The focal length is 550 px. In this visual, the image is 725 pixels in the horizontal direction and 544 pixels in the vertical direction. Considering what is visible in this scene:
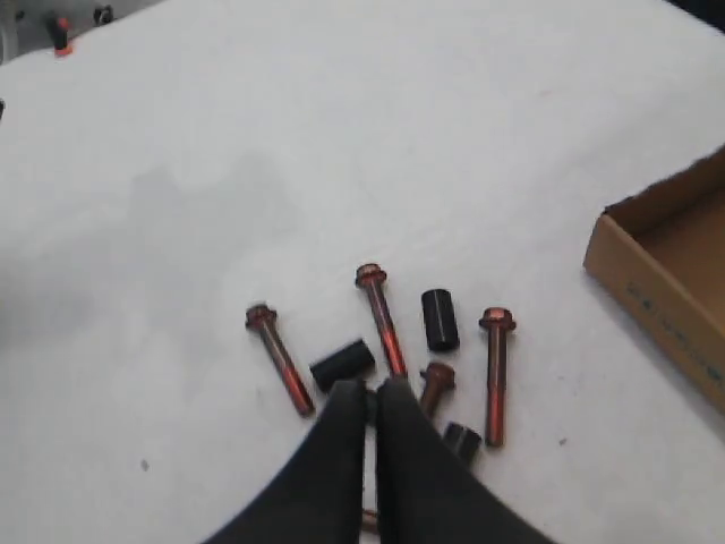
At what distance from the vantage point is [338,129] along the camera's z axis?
440 millimetres

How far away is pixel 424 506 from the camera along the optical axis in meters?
0.068

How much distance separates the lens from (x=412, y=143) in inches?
16.35

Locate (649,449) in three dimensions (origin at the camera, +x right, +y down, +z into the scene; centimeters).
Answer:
(13.5, 9.8, 26.8)

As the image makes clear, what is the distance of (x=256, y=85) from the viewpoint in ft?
1.621

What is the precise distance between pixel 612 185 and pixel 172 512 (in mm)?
321

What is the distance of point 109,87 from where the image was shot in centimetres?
53.7

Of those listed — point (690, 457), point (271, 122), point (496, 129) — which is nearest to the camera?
point (690, 457)

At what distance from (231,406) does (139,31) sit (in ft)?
1.440

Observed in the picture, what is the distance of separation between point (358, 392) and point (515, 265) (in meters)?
0.258

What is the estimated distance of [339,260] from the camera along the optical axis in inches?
14.42

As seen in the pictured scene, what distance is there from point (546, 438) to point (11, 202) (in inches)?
17.79

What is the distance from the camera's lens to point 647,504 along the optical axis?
0.256 meters

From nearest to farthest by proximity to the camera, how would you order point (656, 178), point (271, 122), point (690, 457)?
1. point (690, 457)
2. point (656, 178)
3. point (271, 122)

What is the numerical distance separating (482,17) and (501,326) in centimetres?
30.3

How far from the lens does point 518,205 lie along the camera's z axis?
363mm

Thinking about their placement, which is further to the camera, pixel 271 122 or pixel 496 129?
pixel 271 122

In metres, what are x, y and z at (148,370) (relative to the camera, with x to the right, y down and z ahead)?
(-0.136, 0.077, 0.345)

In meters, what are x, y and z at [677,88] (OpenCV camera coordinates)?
(0.217, -0.110, 0.391)

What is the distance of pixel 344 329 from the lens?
1.100 feet

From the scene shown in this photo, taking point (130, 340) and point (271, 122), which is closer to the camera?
point (130, 340)

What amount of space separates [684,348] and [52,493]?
0.345 metres
